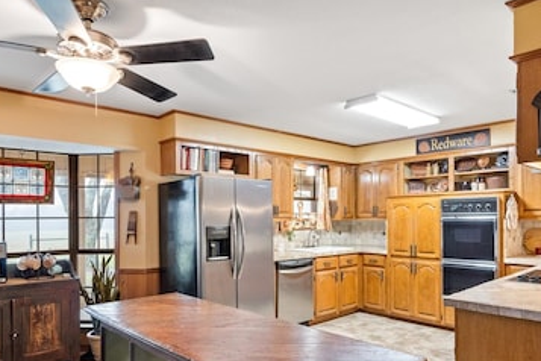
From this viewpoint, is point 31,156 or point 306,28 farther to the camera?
point 31,156

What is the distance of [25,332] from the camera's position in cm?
348

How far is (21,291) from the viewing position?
11.5 feet

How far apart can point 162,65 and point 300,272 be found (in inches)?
118

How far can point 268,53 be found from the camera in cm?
293

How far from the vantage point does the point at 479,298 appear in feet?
7.48

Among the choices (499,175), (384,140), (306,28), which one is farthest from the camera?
(384,140)

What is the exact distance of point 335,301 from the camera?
213 inches

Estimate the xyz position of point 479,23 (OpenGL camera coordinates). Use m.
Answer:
(1.23, 0.91, -2.46)

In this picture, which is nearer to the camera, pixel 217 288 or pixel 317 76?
pixel 317 76

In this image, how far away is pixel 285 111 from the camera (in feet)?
14.8

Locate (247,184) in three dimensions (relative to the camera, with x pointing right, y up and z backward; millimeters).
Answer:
(-250, -61, -4542)

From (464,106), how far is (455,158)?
130cm

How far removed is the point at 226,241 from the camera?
432 cm

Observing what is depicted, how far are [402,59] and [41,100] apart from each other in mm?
3137

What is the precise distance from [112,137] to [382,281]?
3889 millimetres

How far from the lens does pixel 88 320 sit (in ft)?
14.6

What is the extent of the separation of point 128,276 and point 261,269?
4.78ft

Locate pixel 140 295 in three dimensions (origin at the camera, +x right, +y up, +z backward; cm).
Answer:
(-140, -125, -430)

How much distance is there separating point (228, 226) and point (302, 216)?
1.83 metres

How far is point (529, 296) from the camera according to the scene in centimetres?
232

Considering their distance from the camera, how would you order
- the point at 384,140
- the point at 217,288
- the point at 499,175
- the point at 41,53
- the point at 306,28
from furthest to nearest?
1. the point at 384,140
2. the point at 499,175
3. the point at 217,288
4. the point at 306,28
5. the point at 41,53

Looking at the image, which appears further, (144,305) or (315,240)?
(315,240)
